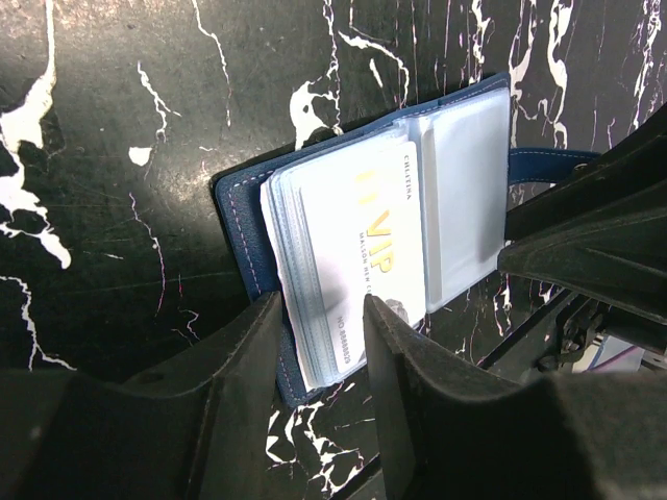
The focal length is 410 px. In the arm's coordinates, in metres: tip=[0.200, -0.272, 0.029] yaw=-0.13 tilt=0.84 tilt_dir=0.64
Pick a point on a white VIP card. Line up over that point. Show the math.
White VIP card: pixel (362, 205)
Going straight down, the gripper lands at: (314, 299)
Gap right in the picture ≈ 0.020 m
Gap up in the picture ≈ 0.034 m
Picture right, in the arm's axes = (cos(yaw), sin(yaw)) = (cos(-0.13), sin(-0.13)) = (0.992, -0.130)
Picture up, in the arm's axes = (-sin(yaw), cos(yaw)) = (0.130, 0.992)
Move = gap right · picture right + gap up · picture up = 0.020 · (0.992, -0.130) + 0.034 · (0.130, 0.992) = (0.024, 0.031) m
New position = tip + move = (0.200, -0.272) + (0.024, 0.031) = (0.224, -0.241) m
Distance to move = √(0.024² + 0.031²) = 0.039 m
Already lined up (within 0.02 m)? 0.039 ≥ 0.02, so no
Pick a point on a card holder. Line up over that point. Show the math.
Card holder: pixel (540, 166)
Going straight down, the gripper lands at: (314, 299)
Gap right in the picture ≈ 0.145 m
Gap up in the picture ≈ 0.041 m
Picture right, in the arm's axes = (cos(yaw), sin(yaw)) = (cos(-0.13), sin(-0.13)) = (0.992, -0.130)
Picture up, in the arm's axes = (-sin(yaw), cos(yaw)) = (0.130, 0.992)
Move = gap right · picture right + gap up · picture up = 0.145 · (0.992, -0.130) + 0.041 · (0.130, 0.992) = (0.149, 0.022) m
New position = tip + move = (0.200, -0.272) + (0.149, 0.022) = (0.349, -0.250) m
Distance to move = √(0.149² + 0.022²) = 0.151 m
Already lined up (within 0.02 m)? 0.151 ≥ 0.02, so no
